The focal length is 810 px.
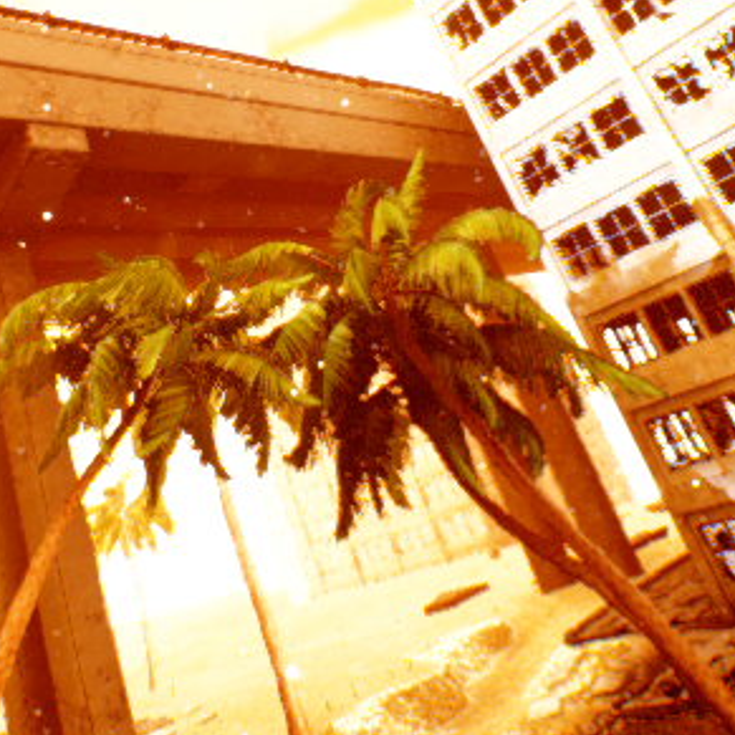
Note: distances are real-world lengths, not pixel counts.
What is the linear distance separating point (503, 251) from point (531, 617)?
21.4 meters

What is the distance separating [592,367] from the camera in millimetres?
18256

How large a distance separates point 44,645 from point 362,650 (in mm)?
21265

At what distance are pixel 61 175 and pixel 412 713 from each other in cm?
2015

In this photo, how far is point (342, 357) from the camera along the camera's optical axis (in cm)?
1794

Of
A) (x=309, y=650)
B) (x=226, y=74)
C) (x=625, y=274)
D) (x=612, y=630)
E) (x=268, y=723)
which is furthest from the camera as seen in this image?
(x=309, y=650)

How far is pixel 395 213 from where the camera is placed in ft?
52.8

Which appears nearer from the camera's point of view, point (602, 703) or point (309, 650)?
point (602, 703)

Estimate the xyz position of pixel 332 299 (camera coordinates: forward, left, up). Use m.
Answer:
(17.82, 0.84, 1.61)

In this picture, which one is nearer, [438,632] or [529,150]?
[529,150]

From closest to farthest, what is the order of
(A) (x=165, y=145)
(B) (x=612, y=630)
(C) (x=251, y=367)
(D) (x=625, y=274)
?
(C) (x=251, y=367) → (A) (x=165, y=145) → (D) (x=625, y=274) → (B) (x=612, y=630)

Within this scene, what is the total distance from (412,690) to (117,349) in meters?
20.9

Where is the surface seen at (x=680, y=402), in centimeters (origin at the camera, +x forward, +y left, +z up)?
(2592, -872, -59)

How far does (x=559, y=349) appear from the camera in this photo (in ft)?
61.9

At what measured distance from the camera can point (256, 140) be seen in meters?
24.1

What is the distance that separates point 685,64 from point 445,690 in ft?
72.6

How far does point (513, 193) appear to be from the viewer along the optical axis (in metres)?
27.9

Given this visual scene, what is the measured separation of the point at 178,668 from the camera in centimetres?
5926

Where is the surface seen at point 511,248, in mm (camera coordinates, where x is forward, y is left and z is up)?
(49915, -8296, 7537)

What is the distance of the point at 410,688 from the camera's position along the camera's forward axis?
3054cm

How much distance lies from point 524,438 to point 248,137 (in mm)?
12108

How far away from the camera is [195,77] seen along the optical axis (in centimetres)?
2261
